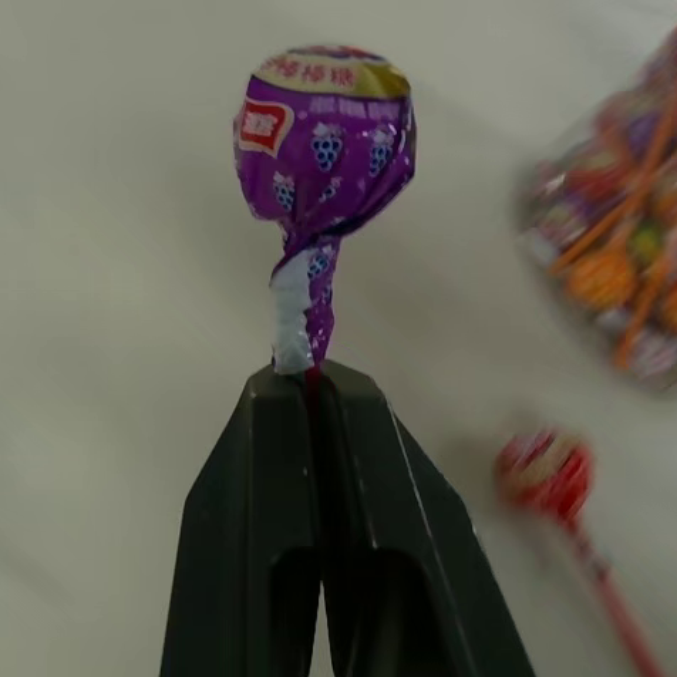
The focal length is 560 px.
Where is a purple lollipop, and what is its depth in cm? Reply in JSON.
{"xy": [323, 127], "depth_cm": 7.9}
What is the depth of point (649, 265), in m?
0.206
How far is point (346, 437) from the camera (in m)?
0.070
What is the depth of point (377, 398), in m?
0.076
